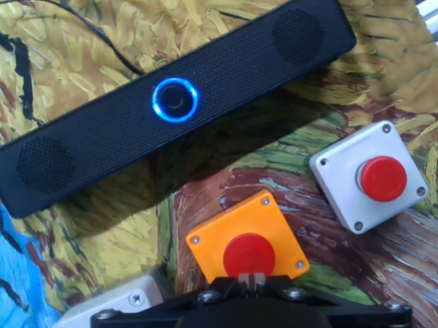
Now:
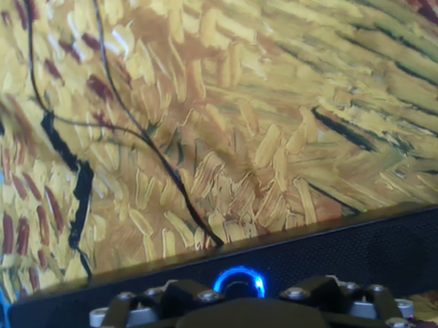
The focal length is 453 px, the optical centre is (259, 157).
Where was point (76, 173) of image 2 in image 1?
[13, 52]
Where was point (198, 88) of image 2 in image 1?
out of view
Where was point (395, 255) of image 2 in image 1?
[296, 35]
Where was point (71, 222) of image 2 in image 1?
[21, 96]
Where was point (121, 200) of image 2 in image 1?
[58, 67]
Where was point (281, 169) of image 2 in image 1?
[192, 5]
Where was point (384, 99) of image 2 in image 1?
out of view
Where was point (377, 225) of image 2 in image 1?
[275, 13]
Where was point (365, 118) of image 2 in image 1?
out of view
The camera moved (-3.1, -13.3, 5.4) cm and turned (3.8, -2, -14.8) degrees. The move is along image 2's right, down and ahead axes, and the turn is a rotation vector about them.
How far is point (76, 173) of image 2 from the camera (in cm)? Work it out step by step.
Match in image 1: (13, 52)
Lens distortion: small
Without the rotation = (13, 52) rotated by (-3.8, 2, 14.8) degrees = (67, 29)
Shift in y = 29 − 173 = -144 px
Pixels from centre = 29 − 157 = -128 px
Depth = (focal length × move down − pixels from centre × move ahead) ÷ shift = (453 × (-13.3) − (-128) × 5.4) ÷ (-144) = (-6024.9 − (-691.2)) ÷ (-144) = -5333.7 ÷ (-144) = 37.0 cm
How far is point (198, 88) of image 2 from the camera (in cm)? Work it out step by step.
Match in image 1: out of view, so can't triangulate
Depth by eye ≈ 38.1 cm
